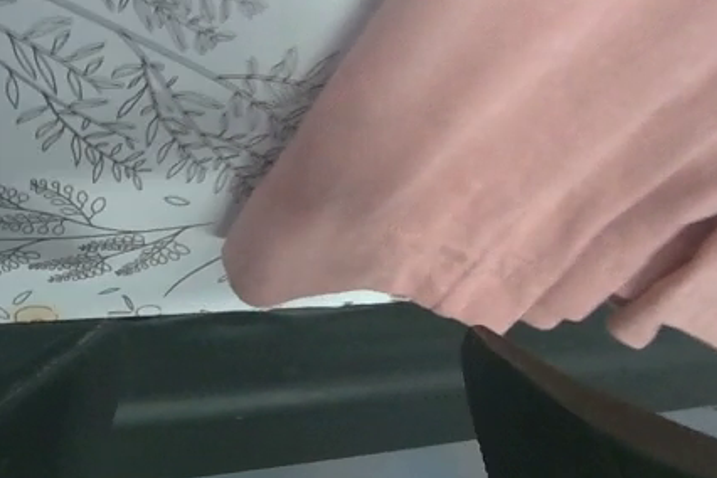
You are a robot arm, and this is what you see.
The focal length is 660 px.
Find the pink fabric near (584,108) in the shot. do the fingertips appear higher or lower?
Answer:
Lower.
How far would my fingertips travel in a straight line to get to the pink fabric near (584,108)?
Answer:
Approx. 3.5 inches.
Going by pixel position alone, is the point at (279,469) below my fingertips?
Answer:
Yes.
